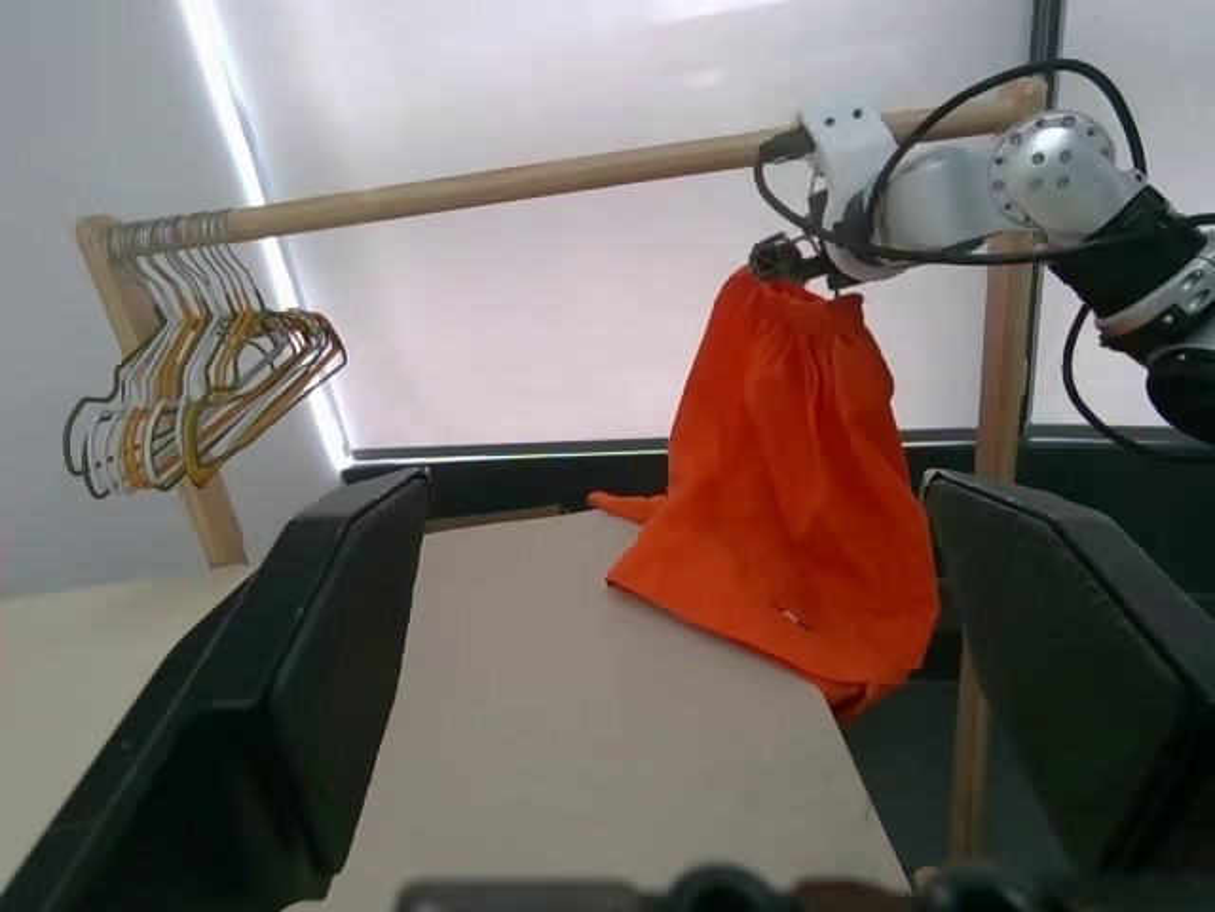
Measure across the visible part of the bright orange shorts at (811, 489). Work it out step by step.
Real span ≈ 24.4 cm
Edge pixels: (720, 635), (888, 368)
Apparent span = √((888 − 720)² + (635 − 368)²) = 315 px
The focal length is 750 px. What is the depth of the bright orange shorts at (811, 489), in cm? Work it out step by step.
Depth = focal length × real span / apparent span = 750 × 24.4 / 315 = 58.1 cm
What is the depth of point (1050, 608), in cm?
7.7
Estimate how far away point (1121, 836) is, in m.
0.068
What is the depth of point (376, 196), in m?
0.708
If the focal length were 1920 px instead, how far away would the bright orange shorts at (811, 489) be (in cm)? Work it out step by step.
Depth = focal length × real span / apparent span = 1920 × 24.4 / 315 = 148.7 cm
